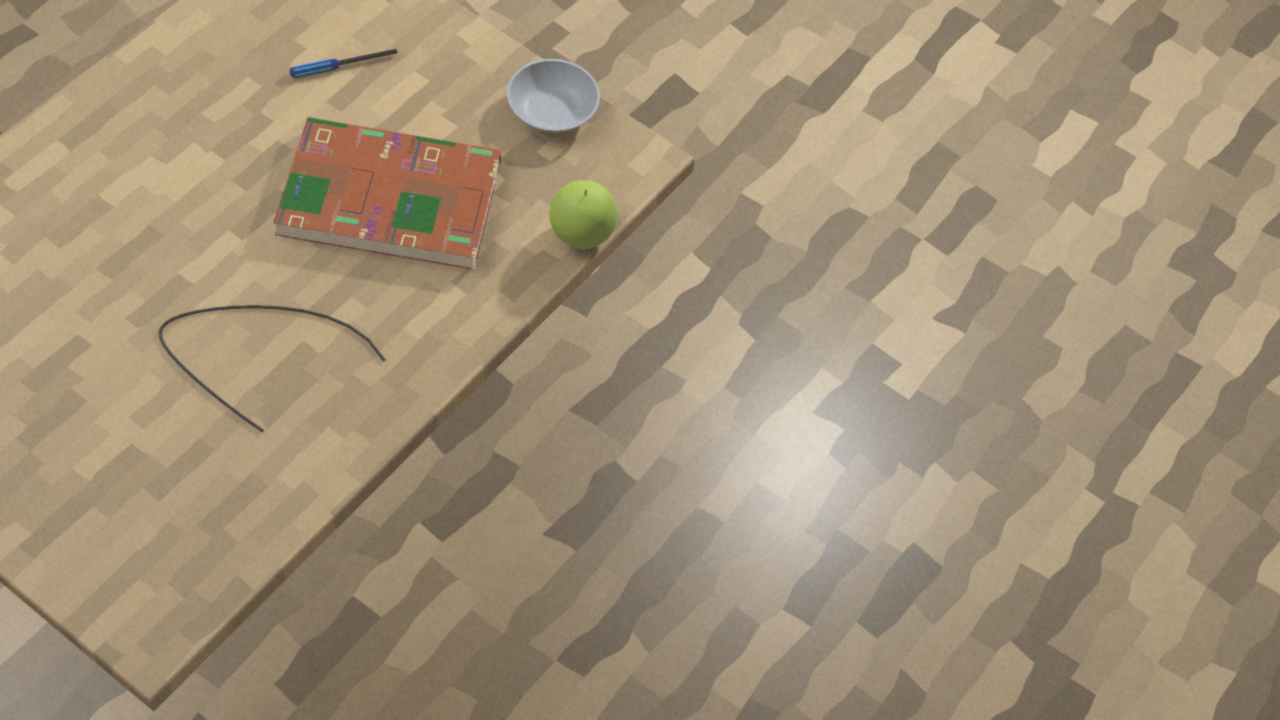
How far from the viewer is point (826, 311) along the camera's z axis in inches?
120.91

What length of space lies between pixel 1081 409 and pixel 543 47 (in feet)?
3.92

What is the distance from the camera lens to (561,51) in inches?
131.25

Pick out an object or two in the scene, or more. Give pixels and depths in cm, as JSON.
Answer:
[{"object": "screwdriver", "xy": [332, 64], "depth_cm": 216.8}]

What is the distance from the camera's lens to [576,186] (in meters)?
2.03

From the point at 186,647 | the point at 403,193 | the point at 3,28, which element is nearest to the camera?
the point at 186,647

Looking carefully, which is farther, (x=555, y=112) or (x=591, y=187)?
(x=555, y=112)

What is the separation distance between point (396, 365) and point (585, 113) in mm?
418

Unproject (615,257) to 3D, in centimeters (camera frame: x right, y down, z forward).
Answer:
(-4.3, -17.9, 309.4)

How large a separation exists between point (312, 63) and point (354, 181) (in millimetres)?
197

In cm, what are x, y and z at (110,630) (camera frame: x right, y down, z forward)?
(-52.9, 27.0, 177.2)

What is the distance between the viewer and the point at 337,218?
2.03 m

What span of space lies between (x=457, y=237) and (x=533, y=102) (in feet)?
0.78

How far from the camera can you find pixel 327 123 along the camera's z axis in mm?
2104

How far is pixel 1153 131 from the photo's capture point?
11.004ft

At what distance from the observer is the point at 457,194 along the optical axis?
6.774ft

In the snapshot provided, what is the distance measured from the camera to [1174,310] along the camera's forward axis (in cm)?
313.6

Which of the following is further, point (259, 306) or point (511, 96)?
point (511, 96)
